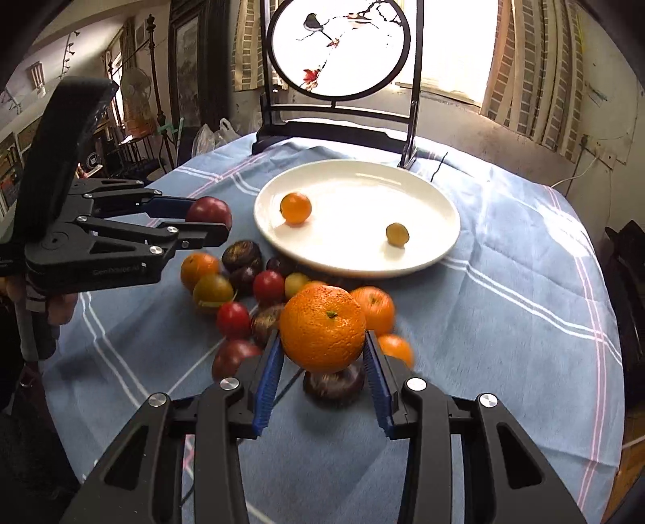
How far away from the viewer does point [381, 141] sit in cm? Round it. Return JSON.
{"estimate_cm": 44}

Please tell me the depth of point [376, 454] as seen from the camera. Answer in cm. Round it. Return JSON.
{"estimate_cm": 13}

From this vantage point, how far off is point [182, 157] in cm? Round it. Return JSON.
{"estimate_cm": 148}

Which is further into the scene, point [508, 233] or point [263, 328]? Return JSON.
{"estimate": "point [508, 233]"}

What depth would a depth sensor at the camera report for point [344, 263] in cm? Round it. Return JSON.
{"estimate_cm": 25}

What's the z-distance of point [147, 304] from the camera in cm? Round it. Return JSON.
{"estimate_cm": 22}

